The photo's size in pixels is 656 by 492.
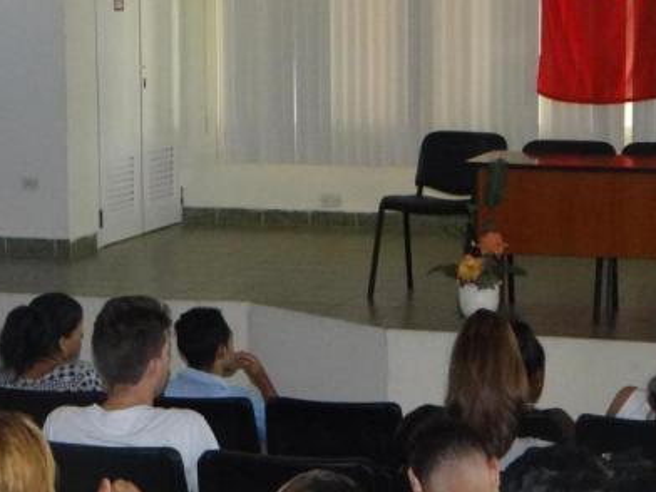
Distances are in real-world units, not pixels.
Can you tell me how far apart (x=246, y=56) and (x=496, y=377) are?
7.64 meters

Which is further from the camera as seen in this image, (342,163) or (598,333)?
(342,163)

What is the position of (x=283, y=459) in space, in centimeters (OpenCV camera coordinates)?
(-11, 53, 447)

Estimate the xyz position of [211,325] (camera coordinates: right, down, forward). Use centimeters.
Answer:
(-38, 26, 586)

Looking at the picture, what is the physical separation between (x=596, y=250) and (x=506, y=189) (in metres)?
0.52

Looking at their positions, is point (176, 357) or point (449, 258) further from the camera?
point (449, 258)

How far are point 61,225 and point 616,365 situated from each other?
4.22 m

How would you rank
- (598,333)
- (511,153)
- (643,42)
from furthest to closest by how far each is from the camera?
(643,42), (511,153), (598,333)

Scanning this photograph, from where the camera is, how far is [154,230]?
12028mm

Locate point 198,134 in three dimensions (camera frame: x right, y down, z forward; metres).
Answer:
(-0.90, -0.77, 12.42)

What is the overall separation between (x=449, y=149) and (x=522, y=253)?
188 cm

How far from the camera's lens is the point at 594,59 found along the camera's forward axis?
1137 centimetres

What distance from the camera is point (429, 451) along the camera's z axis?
3821mm

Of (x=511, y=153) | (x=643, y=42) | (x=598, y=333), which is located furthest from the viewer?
(x=643, y=42)

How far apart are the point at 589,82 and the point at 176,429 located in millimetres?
6955

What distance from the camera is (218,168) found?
40.9 ft

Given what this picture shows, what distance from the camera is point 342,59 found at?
12.0 metres

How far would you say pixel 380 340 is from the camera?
26.4ft

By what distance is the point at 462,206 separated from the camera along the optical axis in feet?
30.7

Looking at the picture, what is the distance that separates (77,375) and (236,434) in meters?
0.68

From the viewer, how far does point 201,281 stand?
984 cm

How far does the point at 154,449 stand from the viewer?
14.8 feet

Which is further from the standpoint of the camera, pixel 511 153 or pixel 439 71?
pixel 439 71
